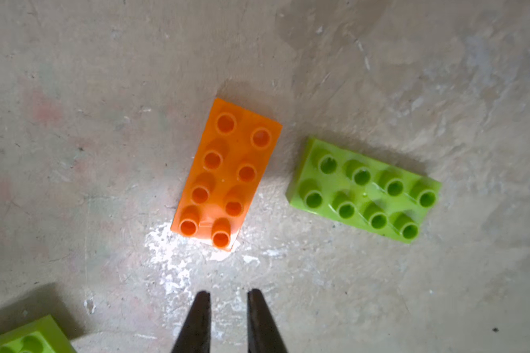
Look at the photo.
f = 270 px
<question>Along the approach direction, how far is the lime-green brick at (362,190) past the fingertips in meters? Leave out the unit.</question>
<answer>0.042</answer>
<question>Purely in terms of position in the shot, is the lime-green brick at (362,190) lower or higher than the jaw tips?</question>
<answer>higher</answer>
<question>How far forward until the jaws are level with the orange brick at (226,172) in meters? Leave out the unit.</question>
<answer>0.043</answer>
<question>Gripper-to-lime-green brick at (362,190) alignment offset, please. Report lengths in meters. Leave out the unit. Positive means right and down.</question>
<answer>[+0.062, -0.017]</answer>
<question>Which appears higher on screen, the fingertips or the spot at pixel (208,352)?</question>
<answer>the fingertips</answer>
